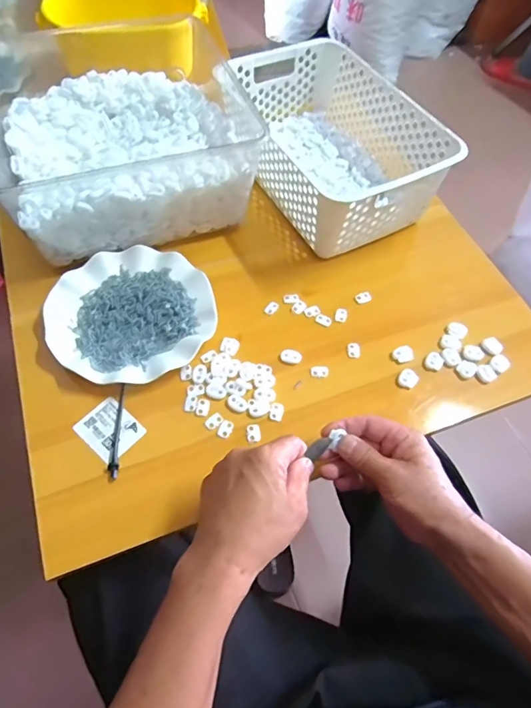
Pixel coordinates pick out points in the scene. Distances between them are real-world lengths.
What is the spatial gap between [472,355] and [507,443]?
2.024 feet

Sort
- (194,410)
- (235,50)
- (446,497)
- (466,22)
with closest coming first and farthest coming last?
(446,497)
(194,410)
(466,22)
(235,50)

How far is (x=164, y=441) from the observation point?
0.464 m

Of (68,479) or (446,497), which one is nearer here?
(446,497)

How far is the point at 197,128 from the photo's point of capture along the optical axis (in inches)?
23.40

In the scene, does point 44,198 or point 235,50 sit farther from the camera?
point 235,50

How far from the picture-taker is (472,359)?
525mm

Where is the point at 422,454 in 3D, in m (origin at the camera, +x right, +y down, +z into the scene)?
(0.136, 0.088, 0.396)

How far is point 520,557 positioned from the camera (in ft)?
1.176

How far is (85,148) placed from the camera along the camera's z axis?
608 millimetres

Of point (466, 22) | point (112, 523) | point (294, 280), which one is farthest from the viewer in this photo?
point (466, 22)

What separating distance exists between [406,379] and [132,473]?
0.997 ft

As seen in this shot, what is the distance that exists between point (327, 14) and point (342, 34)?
0.300 feet

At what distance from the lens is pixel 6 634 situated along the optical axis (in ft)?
2.835

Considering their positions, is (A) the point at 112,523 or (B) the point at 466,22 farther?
(B) the point at 466,22

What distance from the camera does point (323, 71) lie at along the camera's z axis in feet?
2.276

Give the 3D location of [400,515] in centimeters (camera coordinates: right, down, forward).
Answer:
(11.6, 13.9, 39.1)

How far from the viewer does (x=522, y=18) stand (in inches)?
65.20

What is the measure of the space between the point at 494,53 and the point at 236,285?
1.849 meters

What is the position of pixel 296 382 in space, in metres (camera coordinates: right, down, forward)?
(0.035, 0.032, 0.506)

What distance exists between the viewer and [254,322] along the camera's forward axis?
1.786 feet

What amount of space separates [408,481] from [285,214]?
1.293ft

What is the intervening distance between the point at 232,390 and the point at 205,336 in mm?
67
